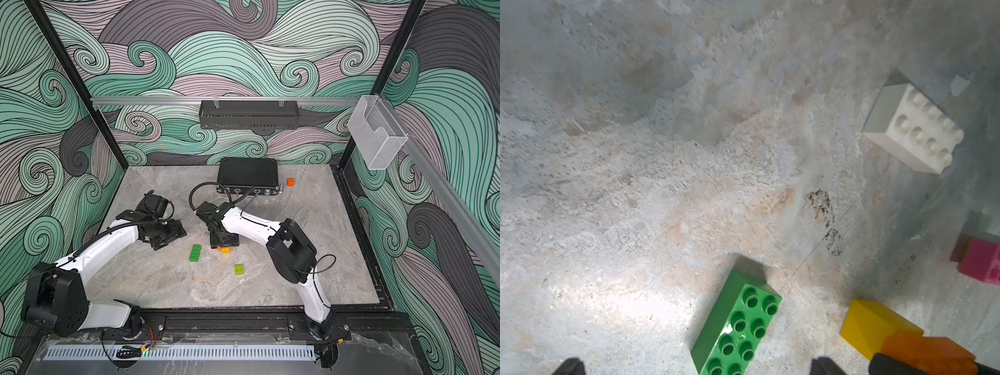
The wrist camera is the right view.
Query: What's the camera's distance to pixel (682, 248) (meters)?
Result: Close to 0.171 meters.
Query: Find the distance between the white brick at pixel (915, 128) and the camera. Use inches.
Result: Roughly 8.3 inches from the viewpoint.
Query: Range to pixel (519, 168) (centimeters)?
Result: Roughly 12.3 centimeters.
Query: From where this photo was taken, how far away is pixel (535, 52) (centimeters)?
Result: It's roughly 12.0 centimeters from the lens.
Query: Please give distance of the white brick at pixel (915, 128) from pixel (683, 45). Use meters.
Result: Roughly 0.156 meters in a straight line.
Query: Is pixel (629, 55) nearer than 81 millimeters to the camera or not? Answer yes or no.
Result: no
